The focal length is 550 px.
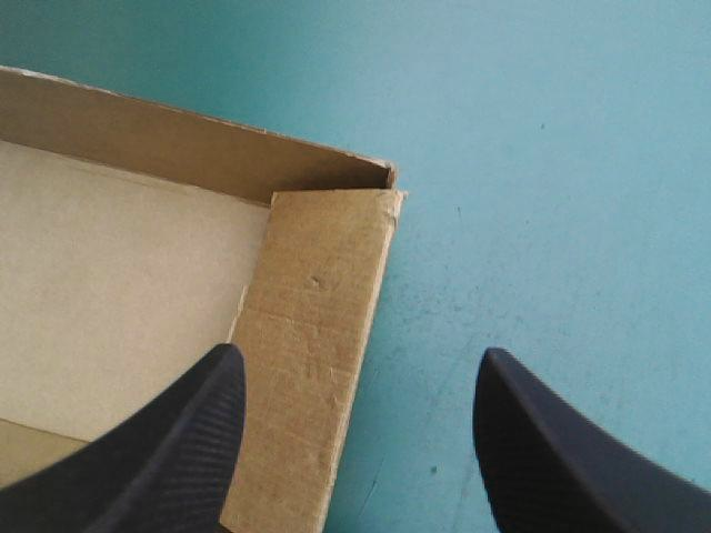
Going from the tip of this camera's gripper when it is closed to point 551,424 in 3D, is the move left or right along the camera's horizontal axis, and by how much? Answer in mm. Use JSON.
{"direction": "right", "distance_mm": 30}

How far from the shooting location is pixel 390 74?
396 millimetres

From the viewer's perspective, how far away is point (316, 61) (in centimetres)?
39.9

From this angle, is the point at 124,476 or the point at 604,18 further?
the point at 604,18

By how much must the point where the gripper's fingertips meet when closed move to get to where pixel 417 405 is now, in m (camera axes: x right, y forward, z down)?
(0.038, 0.224, 0.072)

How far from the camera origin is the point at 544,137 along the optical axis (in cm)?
38.3

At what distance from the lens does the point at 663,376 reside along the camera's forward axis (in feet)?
1.135

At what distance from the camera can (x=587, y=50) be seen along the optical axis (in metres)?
0.396

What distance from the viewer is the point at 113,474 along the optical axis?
71mm

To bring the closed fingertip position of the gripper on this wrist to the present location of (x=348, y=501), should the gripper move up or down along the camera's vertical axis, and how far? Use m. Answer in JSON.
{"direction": "down", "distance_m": 0.126}

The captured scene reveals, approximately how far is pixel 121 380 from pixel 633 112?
387 mm

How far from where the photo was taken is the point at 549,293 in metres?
0.360

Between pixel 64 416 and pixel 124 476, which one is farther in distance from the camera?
pixel 64 416

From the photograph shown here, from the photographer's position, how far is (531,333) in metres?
0.354

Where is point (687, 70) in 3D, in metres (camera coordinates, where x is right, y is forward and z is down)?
(0.235, 0.391, -0.120)

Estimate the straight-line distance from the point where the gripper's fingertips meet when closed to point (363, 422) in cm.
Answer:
23.7

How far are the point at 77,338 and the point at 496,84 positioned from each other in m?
0.331

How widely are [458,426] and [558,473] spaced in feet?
0.916

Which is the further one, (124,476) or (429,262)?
(429,262)

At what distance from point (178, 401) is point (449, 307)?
283 millimetres

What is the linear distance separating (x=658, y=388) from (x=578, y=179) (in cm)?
14.2

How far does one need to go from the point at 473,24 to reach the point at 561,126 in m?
0.098

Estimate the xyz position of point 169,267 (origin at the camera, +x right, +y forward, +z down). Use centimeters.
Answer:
(-12.3, 36.7, 1.8)

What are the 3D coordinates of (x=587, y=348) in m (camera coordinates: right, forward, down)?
(0.148, 0.351, 0.068)

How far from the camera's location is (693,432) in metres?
0.338
